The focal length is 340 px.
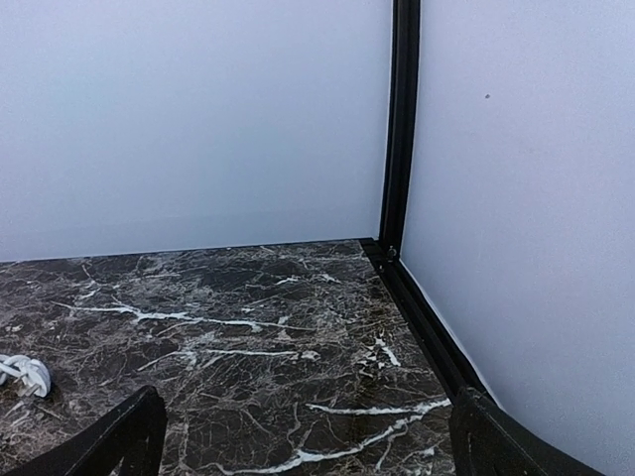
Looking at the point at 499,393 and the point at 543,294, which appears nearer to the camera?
the point at 543,294

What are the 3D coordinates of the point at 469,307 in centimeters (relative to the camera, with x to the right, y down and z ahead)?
(17.7, 7.6, 33.9)

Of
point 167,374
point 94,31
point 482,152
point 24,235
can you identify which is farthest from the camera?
point 24,235

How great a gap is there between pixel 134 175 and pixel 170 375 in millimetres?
301

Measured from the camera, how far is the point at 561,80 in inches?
7.38

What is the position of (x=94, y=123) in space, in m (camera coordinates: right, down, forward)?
(-0.300, -0.162, 0.396)

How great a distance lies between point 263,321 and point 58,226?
15.27 inches

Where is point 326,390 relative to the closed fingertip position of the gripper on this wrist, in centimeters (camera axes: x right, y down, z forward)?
(1.5, 7.2, 16.7)

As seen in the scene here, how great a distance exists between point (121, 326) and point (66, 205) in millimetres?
258

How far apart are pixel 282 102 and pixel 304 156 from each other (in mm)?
82

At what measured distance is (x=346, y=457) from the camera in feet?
0.667

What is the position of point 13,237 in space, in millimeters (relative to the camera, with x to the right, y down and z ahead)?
(-511, -2, 436)

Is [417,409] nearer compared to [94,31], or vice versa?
[417,409]

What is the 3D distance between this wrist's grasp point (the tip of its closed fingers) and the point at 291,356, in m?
0.209

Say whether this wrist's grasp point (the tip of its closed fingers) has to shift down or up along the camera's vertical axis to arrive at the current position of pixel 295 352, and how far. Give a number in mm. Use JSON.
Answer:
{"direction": "down", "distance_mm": 52}

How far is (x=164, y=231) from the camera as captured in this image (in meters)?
0.483

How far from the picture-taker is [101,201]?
0.445m

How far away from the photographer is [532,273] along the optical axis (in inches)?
9.53

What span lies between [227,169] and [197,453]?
36.2 cm

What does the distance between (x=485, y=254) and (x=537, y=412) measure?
0.162 m

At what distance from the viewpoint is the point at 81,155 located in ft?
1.346

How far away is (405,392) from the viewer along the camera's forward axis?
25.4cm

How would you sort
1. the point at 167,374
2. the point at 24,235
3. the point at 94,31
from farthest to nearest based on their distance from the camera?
the point at 24,235
the point at 94,31
the point at 167,374

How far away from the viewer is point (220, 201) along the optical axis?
18.87 inches

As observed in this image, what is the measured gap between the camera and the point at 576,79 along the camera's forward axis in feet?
0.563

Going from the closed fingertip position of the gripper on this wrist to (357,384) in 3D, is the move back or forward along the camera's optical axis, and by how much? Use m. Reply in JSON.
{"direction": "forward", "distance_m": 0.172}

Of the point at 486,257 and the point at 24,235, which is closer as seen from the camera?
the point at 486,257
